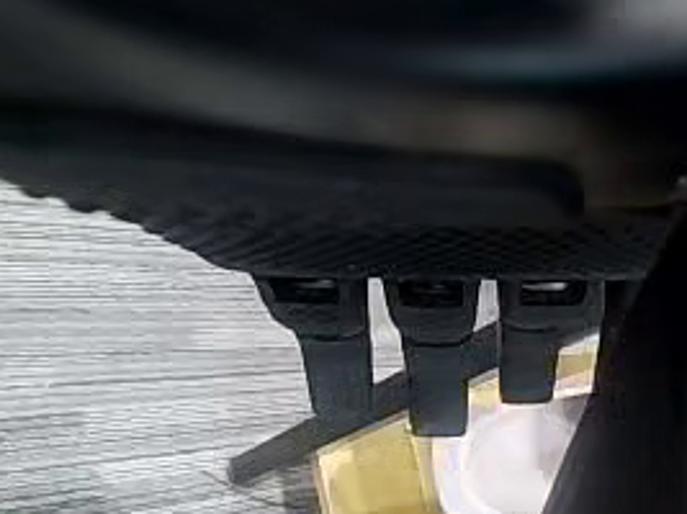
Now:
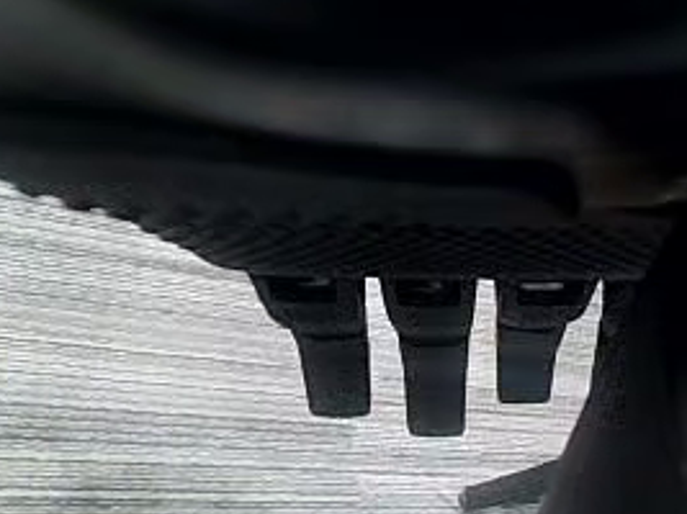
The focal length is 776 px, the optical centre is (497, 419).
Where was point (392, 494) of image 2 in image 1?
[141, 480]
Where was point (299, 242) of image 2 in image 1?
on the gripper
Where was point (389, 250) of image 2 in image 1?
on the gripper
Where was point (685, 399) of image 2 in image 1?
on the gripper
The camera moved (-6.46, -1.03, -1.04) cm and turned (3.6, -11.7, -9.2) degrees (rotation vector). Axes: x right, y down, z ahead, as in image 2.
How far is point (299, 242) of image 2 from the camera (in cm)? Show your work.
Same point in image 1: it moves with the camera, so can't triangulate
Depth by eye ≈ 7.6 cm
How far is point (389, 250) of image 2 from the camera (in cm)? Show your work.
Same point in image 1: it moves with the camera, so can't triangulate
Depth by eye ≈ 7.9 cm
